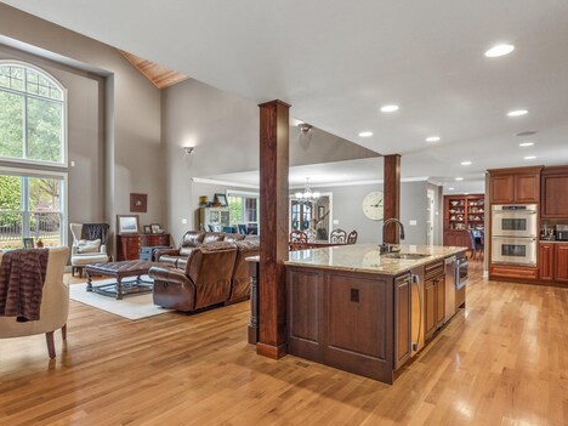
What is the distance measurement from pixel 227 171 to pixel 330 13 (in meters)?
6.48

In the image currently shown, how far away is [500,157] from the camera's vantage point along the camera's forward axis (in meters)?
6.39

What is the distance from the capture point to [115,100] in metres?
8.64

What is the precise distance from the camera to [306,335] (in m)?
3.27

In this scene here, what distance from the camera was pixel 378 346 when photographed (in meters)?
2.88

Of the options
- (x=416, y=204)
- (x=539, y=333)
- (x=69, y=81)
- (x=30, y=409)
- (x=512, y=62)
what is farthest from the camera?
(x=416, y=204)

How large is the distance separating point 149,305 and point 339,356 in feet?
10.1

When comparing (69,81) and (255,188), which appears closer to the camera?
(69,81)

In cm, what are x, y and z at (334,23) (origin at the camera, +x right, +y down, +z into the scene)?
(28, -107, 211)

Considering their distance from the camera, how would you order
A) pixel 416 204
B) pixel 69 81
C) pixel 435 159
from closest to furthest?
pixel 435 159
pixel 69 81
pixel 416 204

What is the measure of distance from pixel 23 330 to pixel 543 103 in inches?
199

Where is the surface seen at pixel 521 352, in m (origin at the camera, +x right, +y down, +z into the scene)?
(2.22, 1.32, 3.58)

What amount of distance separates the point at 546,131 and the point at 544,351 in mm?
2608

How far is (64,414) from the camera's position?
2.19 metres

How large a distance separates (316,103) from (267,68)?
0.93 meters

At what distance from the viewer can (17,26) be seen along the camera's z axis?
694 cm

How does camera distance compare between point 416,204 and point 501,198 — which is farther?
point 416,204

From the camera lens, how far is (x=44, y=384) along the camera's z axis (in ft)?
8.48

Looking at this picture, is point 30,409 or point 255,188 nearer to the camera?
point 30,409

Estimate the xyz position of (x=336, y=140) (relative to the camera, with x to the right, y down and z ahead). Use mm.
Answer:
(930, -1310, 6711)

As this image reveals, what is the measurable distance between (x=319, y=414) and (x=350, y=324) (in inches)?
33.2

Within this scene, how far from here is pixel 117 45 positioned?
230cm

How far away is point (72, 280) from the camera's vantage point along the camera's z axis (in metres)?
6.83
